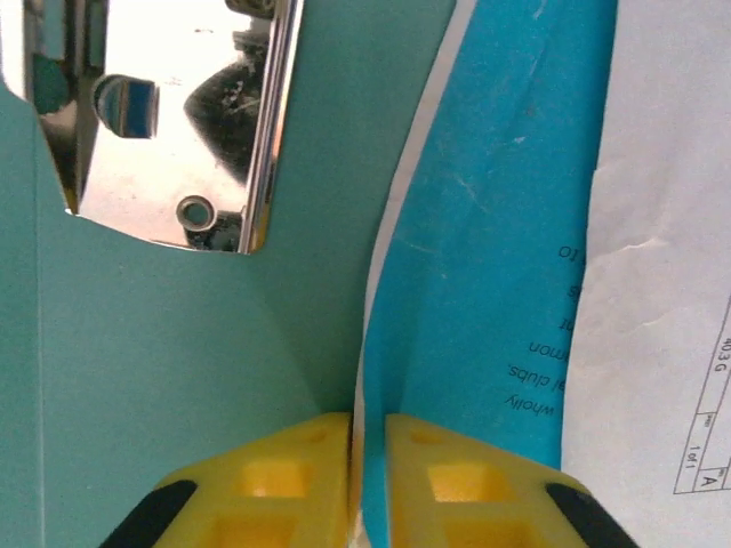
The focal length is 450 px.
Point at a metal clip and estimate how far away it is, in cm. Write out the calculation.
Pixel: (161, 103)
Opposite edges: (41, 126), (282, 126)
Span in the image = 282 − 41 = 241 px
True span ≈ 3.5 cm
Distance = focal length × true span ÷ span in the image = 450 × 3.5 ÷ 241 = 6.5 cm
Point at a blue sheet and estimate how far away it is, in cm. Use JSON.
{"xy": [465, 351], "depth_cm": 8.9}
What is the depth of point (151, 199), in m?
0.07
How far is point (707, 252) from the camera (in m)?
0.08
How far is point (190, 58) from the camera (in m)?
0.06
